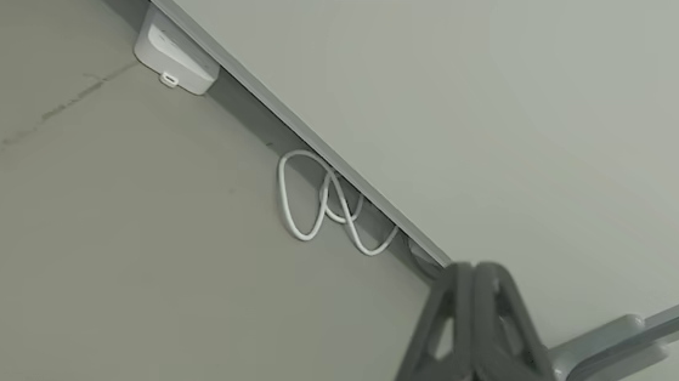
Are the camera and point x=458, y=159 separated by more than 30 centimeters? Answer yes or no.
yes
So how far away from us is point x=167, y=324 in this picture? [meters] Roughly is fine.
The depth is 0.62 meters.
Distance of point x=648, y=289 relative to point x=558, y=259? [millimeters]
Estimated: 145 millimeters.
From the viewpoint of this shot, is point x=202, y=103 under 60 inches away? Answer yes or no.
yes
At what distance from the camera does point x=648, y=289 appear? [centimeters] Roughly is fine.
It's 79 centimeters away.
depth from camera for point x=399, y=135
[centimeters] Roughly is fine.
77 centimeters, roughly.
